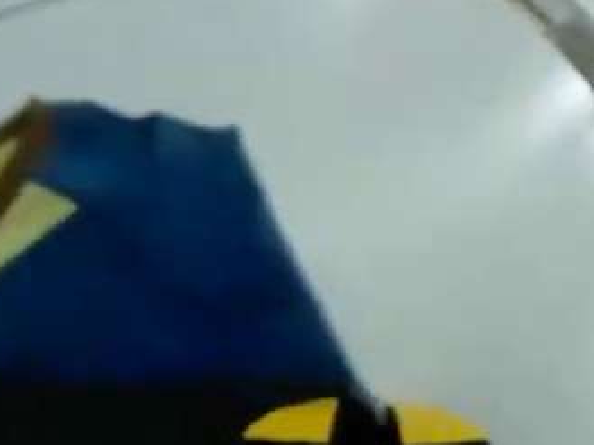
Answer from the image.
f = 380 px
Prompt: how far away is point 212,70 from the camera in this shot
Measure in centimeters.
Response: 20.5 centimeters.

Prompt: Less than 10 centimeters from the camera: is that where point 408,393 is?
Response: No.

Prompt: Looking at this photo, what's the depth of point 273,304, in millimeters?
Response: 144 millimeters.

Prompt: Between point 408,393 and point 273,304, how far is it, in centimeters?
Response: 6.9 centimeters.

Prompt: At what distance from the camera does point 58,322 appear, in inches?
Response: 4.6 inches.

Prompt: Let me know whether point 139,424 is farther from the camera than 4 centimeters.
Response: Yes.

